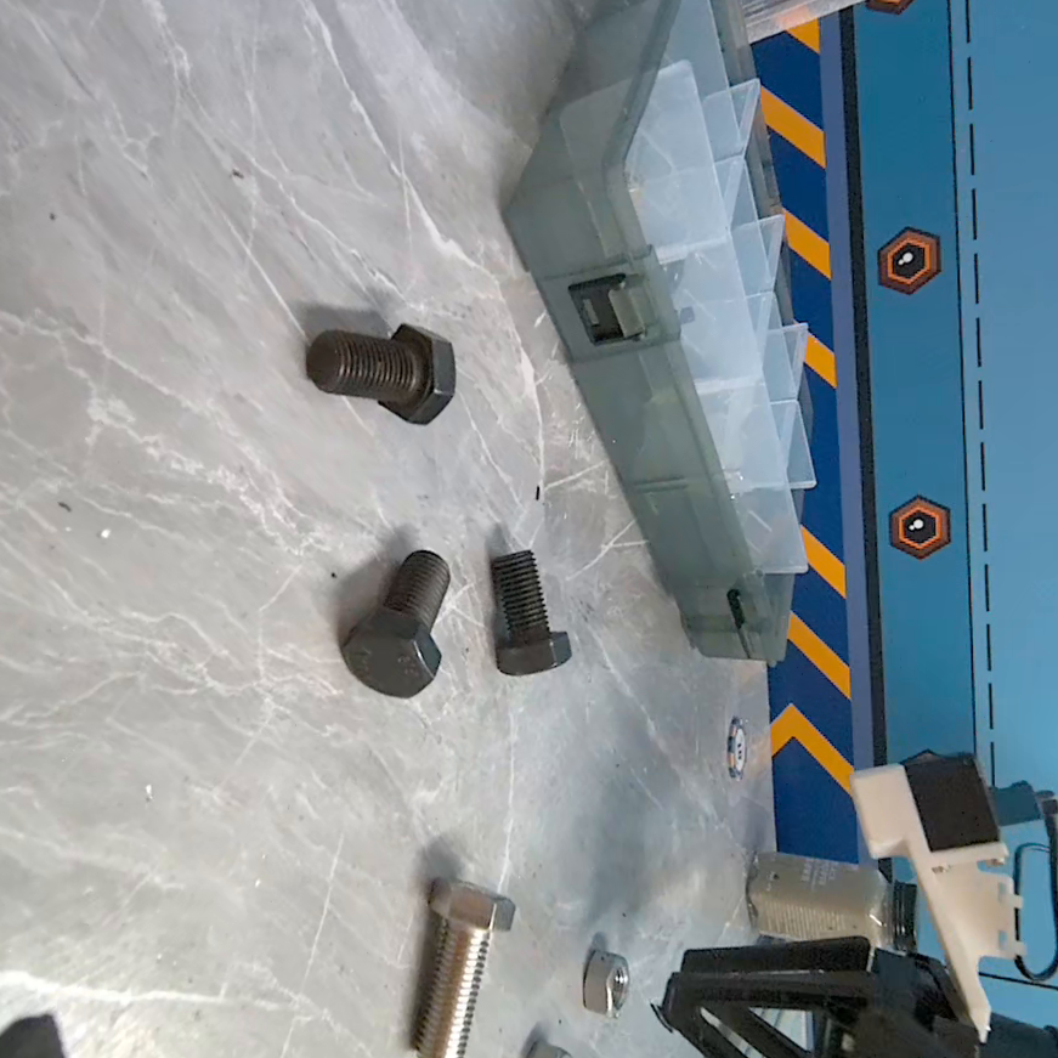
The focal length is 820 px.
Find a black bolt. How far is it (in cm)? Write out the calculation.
Position in the image: (533, 648)
Edge pixels: (527, 550), (534, 672)
Size in the image = √((534 − 527)² + (672 − 550)²) = 122 px
Actual size ≈ 4.1 cm
Distance = focal length × actual size / size in the image = 820 × 4.1 / 122 = 27.6 cm
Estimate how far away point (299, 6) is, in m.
0.221
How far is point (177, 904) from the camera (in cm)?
18.3
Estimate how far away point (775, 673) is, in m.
0.730
